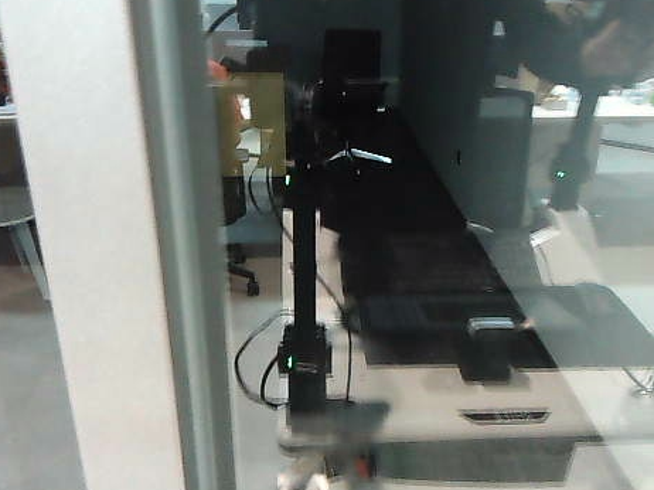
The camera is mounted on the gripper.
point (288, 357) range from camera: 0.969 metres
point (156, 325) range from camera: 0.215 metres
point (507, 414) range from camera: 1.021 metres
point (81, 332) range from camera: 0.213 metres
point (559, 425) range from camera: 0.991 metres
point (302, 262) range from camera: 0.953 metres
